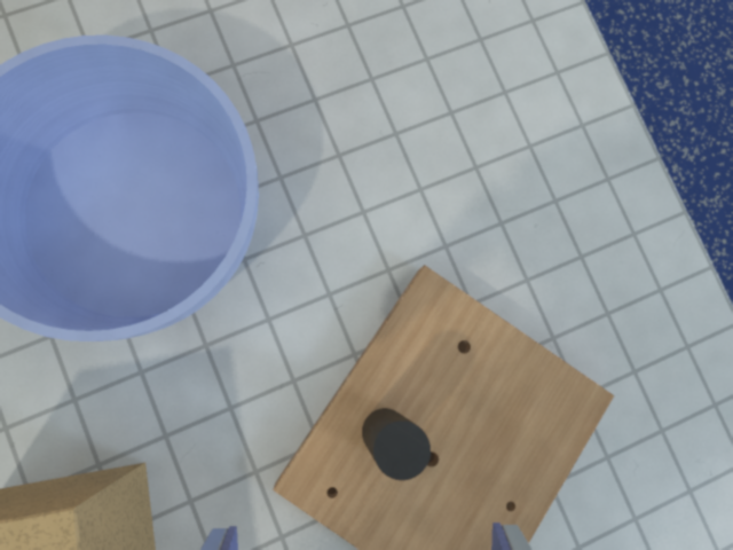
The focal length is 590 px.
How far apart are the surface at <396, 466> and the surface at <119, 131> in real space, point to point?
0.21 m.
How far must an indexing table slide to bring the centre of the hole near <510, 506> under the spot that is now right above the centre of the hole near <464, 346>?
0.08 m.
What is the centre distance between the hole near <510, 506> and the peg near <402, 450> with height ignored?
0.07 m.
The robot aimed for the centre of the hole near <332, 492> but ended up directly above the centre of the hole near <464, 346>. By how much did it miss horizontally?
0.09 m.
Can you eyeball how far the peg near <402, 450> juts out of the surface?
0.06 m.
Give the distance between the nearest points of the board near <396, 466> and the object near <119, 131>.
0.07 m.
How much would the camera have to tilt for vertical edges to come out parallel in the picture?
81°.
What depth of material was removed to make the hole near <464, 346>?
0.01 m.
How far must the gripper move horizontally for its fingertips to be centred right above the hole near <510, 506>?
0.08 m.
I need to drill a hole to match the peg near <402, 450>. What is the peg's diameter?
0.02 m.
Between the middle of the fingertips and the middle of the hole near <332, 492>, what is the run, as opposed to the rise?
0.01 m.
